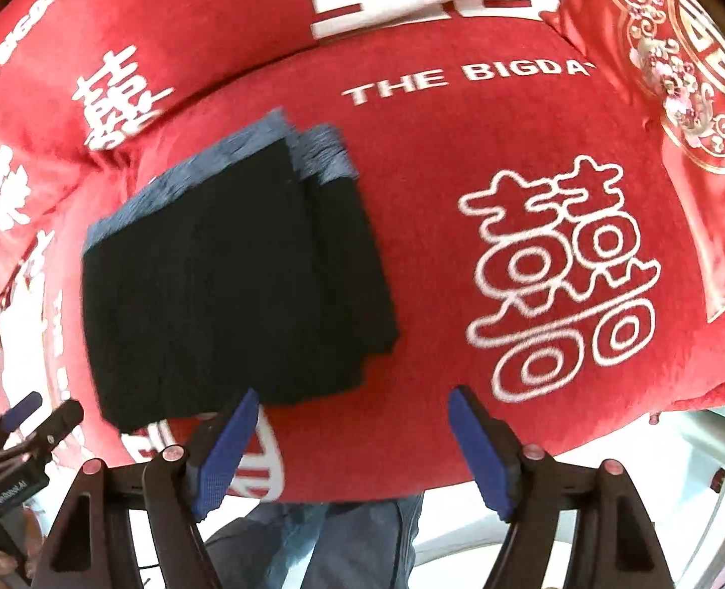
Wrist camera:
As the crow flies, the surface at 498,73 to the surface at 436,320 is 0.248m.
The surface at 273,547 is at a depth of 0.332m.
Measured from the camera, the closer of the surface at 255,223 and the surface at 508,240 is the surface at 255,223.
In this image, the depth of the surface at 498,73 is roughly 0.221m.
